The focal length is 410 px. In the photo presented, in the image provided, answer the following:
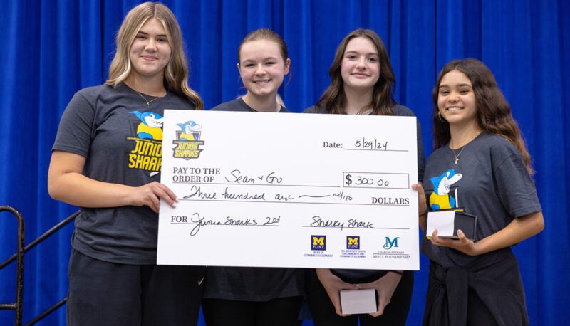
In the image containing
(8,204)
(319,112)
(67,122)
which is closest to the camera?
(67,122)

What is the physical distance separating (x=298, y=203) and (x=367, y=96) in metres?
0.68

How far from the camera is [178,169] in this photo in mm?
1618

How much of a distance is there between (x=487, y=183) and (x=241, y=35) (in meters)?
2.30

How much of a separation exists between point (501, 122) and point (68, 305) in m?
1.94

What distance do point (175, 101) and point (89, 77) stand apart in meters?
1.92

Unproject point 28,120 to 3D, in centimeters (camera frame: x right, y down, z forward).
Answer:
(-208, -34, 331)

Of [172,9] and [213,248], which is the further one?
[172,9]

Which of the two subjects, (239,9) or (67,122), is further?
(239,9)

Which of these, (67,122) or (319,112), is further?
(319,112)

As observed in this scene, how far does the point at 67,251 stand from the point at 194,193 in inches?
85.3

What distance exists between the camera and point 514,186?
1640 mm

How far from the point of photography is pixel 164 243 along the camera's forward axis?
1550 mm

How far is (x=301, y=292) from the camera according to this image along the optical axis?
180cm

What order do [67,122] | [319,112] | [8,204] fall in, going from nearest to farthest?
[67,122] < [319,112] < [8,204]

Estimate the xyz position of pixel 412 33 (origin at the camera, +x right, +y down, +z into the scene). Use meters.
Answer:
(1.03, -1.04, 3.28)

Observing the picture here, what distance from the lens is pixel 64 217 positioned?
3234 mm

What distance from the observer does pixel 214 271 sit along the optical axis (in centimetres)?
178

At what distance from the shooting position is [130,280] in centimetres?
150

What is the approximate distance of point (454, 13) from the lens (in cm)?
326

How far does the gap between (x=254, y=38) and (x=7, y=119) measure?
8.14ft

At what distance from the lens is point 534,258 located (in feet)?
10.5

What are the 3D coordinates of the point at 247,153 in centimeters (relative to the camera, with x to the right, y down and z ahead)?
(-15, -4, 166)
